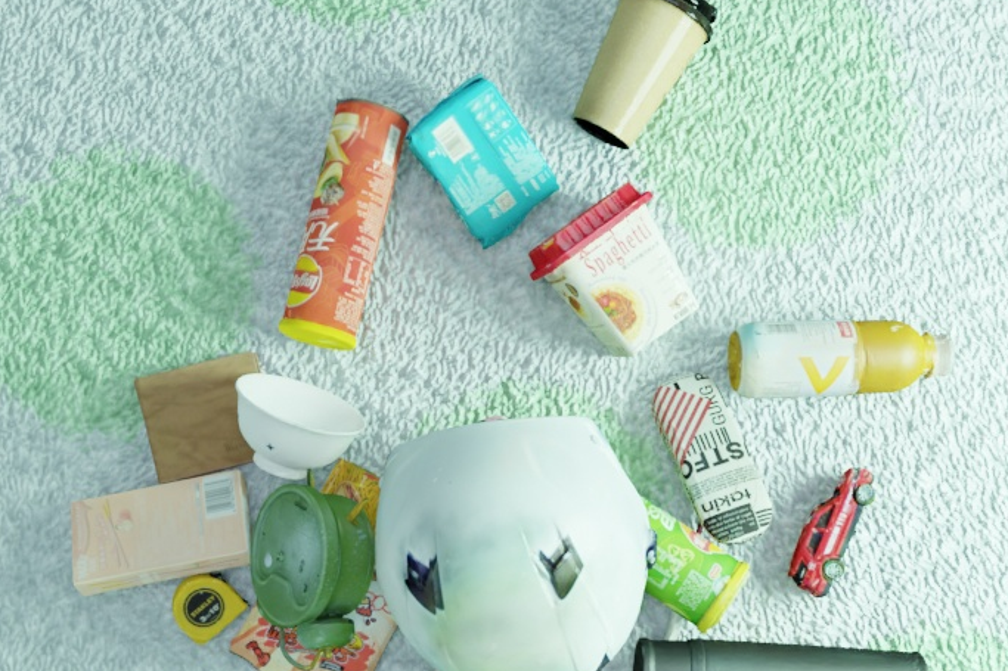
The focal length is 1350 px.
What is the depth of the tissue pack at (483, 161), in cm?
121.2
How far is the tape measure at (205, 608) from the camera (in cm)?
120.5
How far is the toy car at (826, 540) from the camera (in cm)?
118.4
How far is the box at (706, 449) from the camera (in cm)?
118.4
